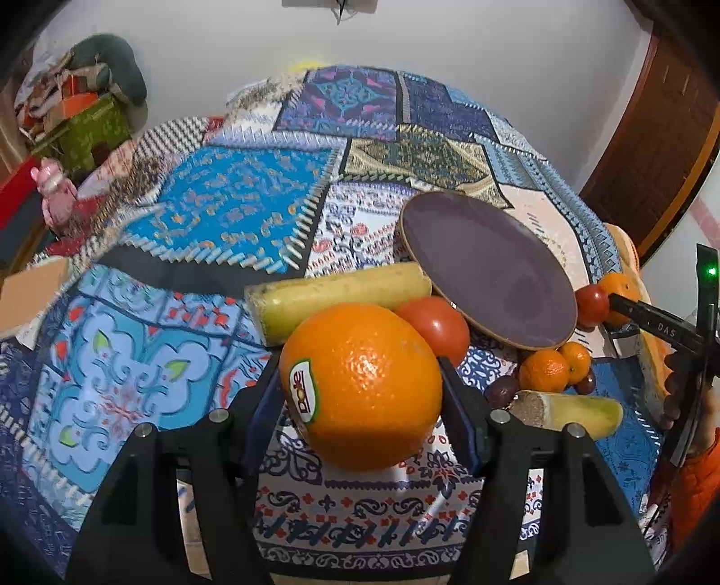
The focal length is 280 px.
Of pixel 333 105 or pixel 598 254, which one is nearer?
pixel 598 254

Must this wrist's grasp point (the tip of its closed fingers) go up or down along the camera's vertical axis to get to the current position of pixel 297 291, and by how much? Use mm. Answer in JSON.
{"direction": "up", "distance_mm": 34}

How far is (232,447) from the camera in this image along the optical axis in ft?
0.202

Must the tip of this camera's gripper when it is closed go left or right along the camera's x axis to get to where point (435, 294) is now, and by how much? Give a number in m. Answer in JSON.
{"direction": "right", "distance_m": 0.048}

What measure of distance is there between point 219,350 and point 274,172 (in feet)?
0.754

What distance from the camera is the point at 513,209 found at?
322 millimetres

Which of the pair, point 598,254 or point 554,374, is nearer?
point 554,374

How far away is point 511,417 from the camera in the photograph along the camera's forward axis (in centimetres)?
6.9

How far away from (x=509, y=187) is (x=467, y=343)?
13.36 inches

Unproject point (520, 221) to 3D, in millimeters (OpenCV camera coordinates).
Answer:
(206, -90, 308)

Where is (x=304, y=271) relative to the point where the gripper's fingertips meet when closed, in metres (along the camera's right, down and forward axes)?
(-0.040, -0.049, 0.065)

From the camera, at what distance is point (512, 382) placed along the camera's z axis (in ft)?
0.498

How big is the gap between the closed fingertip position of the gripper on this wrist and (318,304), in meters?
0.038

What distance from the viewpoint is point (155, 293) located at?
0.161 m

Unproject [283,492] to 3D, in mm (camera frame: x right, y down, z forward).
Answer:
(-35, 90, 96)

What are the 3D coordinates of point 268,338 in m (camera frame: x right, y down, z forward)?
(-0.049, 0.026, 0.140)

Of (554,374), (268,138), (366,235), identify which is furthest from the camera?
(268,138)

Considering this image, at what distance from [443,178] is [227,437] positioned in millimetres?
357

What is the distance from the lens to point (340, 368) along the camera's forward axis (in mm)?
82

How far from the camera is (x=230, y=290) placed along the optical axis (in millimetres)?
172

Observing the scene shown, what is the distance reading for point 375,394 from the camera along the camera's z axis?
7.8cm

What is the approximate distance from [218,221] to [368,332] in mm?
191

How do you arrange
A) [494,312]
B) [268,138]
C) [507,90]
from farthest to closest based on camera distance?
[507,90] → [268,138] → [494,312]

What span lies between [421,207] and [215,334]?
0.677 feet

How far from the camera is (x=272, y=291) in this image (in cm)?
14.3

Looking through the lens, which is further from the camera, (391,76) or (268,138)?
(391,76)

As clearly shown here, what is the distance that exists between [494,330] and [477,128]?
45.9cm
